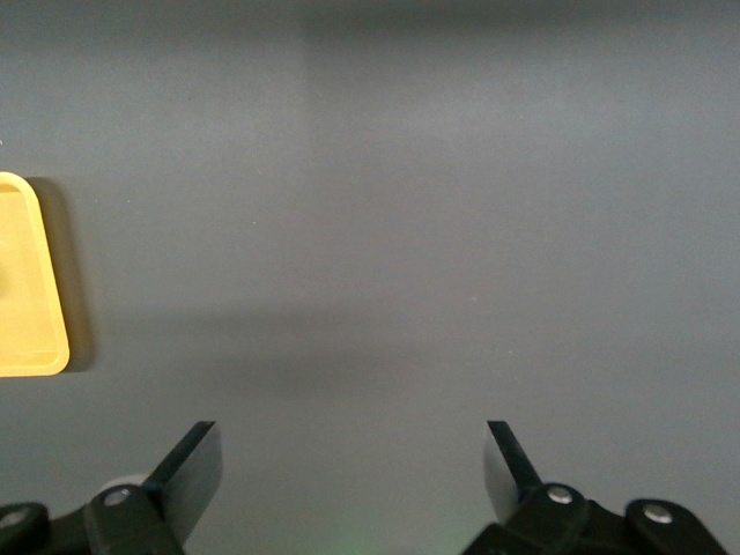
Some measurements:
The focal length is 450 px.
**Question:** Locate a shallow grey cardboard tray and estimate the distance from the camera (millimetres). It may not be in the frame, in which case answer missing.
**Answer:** missing

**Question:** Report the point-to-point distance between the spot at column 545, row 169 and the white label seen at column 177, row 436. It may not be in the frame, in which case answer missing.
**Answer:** missing

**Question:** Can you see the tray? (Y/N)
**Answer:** Y

